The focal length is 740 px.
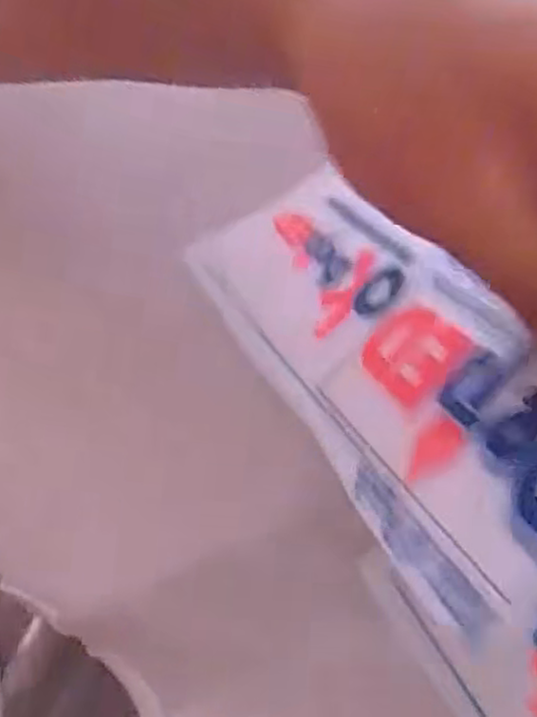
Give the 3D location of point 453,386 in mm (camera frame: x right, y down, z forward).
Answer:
(62, 9, 243)

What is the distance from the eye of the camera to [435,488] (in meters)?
0.224

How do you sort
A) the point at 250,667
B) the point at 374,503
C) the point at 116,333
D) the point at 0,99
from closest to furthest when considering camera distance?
the point at 374,503
the point at 250,667
the point at 116,333
the point at 0,99

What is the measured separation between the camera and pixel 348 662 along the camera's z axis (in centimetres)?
27.0

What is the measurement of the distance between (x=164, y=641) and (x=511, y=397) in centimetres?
16.1

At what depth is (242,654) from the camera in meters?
0.276

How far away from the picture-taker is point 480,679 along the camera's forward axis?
0.851ft

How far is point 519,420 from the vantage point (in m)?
0.217

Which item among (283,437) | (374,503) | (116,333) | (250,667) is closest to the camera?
(374,503)

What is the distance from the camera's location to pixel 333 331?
309 mm

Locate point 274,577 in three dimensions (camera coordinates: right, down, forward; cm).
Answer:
(0.2, 8.8, 29.0)

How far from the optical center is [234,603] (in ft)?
0.939

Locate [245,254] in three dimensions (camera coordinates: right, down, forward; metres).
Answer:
(-0.010, -0.048, 0.355)

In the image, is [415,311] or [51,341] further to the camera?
[51,341]

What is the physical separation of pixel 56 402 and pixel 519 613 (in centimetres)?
21.2

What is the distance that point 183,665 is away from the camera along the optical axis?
0.899ft

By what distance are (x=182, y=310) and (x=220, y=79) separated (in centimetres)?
11.2

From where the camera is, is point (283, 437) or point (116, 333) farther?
point (116, 333)

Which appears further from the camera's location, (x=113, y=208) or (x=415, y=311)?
(x=113, y=208)

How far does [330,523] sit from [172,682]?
0.087m

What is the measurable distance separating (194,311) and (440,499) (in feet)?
0.527

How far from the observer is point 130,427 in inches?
12.49

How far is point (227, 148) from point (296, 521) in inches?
7.14
